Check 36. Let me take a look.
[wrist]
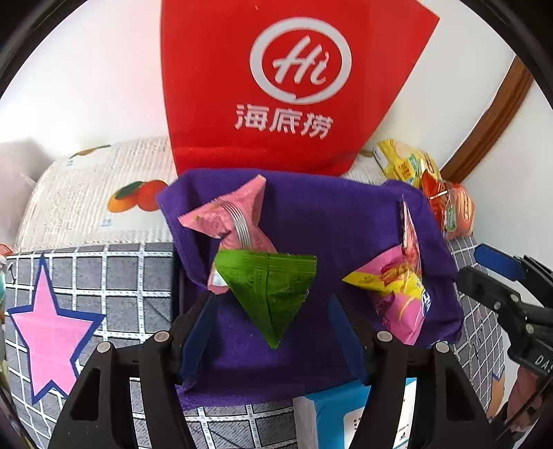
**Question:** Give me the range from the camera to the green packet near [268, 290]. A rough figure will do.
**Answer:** Roughly 133 mm

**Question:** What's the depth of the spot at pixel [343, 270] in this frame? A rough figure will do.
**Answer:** Roughly 219 mm

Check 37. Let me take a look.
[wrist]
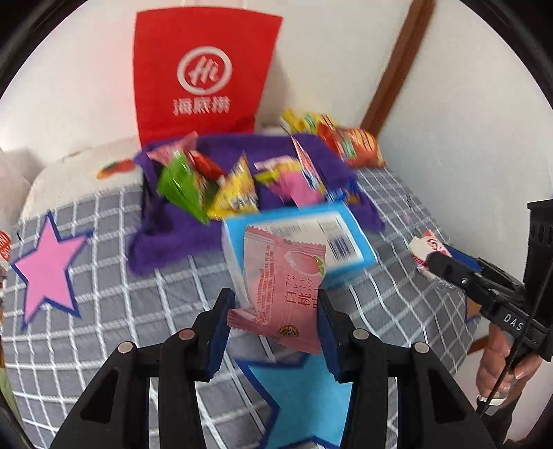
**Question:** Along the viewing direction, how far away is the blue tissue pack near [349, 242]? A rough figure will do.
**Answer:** Roughly 225 mm

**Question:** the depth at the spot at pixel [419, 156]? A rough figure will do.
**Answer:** Roughly 525 mm

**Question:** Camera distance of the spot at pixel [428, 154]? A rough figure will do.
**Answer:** Roughly 492 mm

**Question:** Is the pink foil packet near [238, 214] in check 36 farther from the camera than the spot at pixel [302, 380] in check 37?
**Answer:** No

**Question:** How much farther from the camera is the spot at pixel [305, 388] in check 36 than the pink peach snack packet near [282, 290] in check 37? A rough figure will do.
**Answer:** 22 mm

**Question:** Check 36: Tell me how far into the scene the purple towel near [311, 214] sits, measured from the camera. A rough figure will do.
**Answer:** Roughly 238 mm

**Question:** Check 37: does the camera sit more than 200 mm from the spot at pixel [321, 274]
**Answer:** No

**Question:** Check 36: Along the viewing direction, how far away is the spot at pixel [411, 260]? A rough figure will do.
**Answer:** Roughly 229 mm

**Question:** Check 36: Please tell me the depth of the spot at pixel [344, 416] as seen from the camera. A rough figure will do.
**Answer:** Roughly 101 mm

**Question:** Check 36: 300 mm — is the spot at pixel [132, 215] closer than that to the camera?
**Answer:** Yes

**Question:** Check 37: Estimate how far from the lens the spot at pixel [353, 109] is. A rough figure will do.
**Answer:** Roughly 578 mm

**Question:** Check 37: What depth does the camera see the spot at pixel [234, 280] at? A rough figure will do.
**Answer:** Roughly 213 mm

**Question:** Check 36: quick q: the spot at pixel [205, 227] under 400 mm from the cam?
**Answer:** Yes

